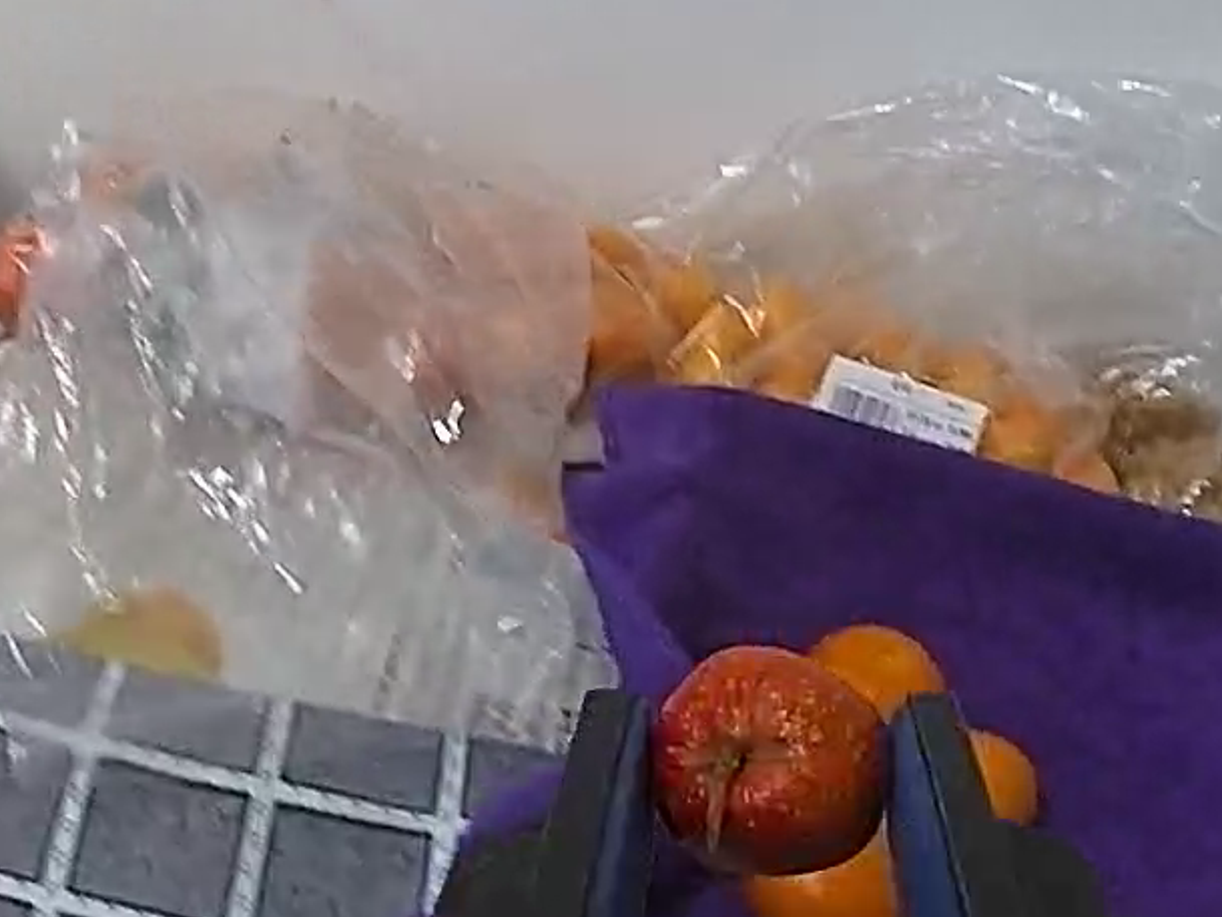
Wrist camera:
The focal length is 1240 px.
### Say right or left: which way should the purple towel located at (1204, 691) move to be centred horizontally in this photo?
left

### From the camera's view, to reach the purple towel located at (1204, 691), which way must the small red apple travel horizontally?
right

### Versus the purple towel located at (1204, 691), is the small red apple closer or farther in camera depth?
closer

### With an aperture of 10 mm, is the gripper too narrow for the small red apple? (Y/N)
Y

